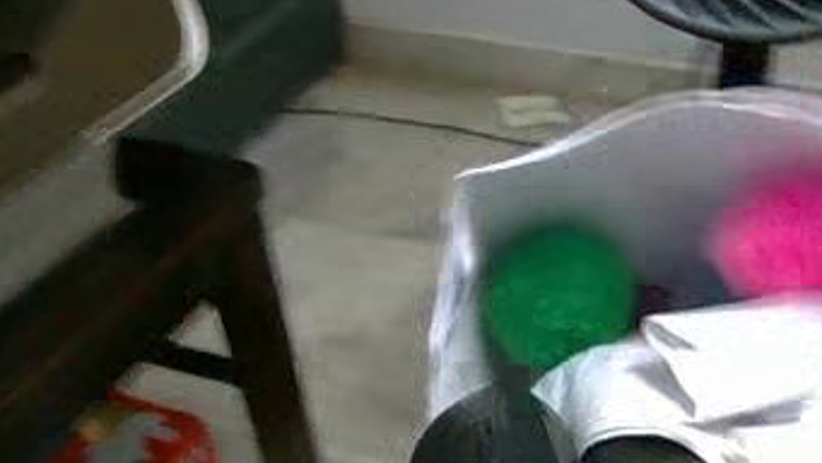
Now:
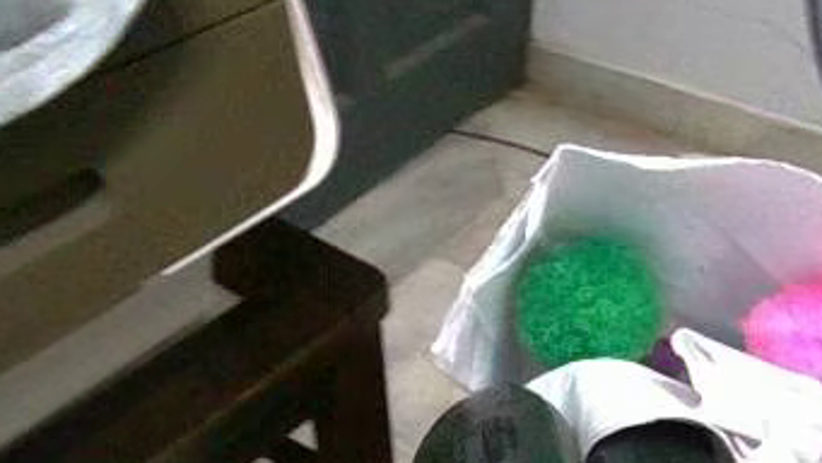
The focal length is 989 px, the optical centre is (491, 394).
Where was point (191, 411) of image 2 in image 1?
[123, 277]
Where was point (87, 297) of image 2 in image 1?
[37, 157]
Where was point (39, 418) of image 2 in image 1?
out of view
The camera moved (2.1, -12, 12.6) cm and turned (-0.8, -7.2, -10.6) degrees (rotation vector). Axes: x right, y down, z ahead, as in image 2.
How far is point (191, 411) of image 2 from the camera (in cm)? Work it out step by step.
In image 1: (123, 277)
Lens distortion: small
Without the rotation = (123, 277) rotated by (0.8, 7.2, 10.6) degrees = (285, 215)
Shift in y = 215 - 411 = -196 px
Pixels from centre = 215 - 394 = -179 px
Depth = (focal length × move down - pixels from centre × move ahead) / shift = (989 × (-12) - (-179) × 12.6) / (-196) = (-11868 - (-2255.4)) / (-196) = -9612.6 / (-196) = 49.0 cm
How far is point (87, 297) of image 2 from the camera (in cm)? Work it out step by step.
In image 1: (37, 157)
Lens distortion: small
Without the rotation = (37, 157) rotated by (0.8, 7.2, 10.6) degrees = (227, 88)
Shift in y = 88 - 297 = -209 px
Pixels from centre = 88 - 394 = -306 px
Depth = (focal length × move down - pixels from centre × move ahead) / shift = (989 × (-12) - (-306) × 12.6) / (-209) = (-11868 - (-3855.6)) / (-209) = -8012.4 / (-209) = 38.3 cm
